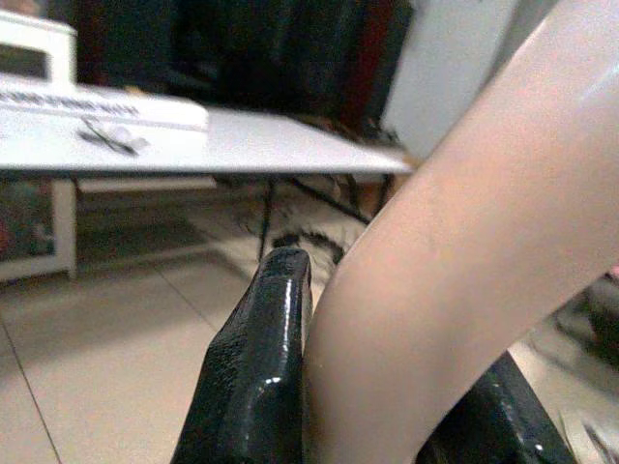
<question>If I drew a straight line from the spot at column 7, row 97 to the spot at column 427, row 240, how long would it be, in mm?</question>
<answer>919 mm</answer>
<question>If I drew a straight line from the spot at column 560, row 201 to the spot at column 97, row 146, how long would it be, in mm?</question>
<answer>737 mm</answer>
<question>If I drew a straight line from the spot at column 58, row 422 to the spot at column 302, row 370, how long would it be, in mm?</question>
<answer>1042 mm</answer>
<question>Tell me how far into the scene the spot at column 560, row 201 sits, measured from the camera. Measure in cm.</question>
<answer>5.5 cm</answer>
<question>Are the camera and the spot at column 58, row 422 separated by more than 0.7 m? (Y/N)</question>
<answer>Y</answer>
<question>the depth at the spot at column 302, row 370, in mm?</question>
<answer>62 mm</answer>
